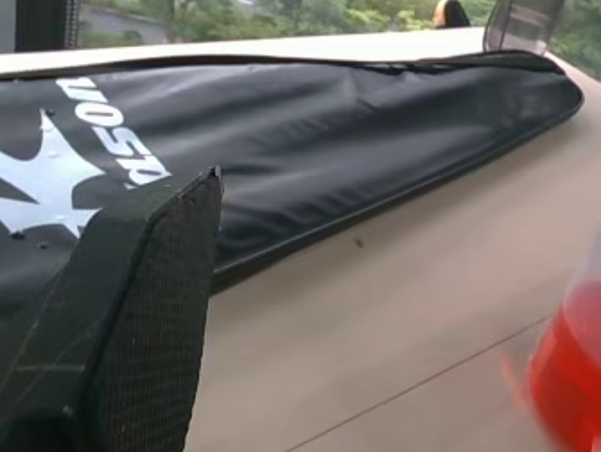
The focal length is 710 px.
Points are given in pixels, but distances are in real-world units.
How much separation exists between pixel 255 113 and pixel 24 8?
37.5cm

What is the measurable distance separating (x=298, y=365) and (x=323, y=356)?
0.015 m

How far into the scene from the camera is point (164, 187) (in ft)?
0.312

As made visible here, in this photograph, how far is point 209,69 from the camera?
1.470 ft

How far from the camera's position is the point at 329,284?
1.229ft

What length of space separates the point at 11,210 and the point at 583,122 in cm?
50.4

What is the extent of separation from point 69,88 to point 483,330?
25.4 centimetres

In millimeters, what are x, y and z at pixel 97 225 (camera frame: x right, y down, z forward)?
(-22, 0, 81)

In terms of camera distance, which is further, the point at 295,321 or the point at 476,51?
the point at 476,51

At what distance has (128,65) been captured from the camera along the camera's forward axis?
425 mm

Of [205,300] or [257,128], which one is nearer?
[205,300]

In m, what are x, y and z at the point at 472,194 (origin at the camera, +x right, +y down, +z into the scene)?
(0.119, -0.021, 0.477)

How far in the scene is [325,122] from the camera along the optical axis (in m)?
0.443

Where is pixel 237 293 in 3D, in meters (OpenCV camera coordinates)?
(-0.029, 0.033, 0.354)

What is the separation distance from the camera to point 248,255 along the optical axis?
0.347 meters

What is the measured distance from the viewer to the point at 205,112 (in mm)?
403

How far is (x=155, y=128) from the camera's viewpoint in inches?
14.79

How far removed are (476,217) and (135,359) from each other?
0.406 meters

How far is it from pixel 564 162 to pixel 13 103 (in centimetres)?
40.2

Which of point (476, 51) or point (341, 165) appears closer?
point (341, 165)

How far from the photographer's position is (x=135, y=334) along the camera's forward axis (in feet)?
0.231

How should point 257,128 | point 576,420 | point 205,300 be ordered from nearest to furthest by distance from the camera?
1. point 205,300
2. point 576,420
3. point 257,128

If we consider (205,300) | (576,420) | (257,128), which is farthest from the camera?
(257,128)
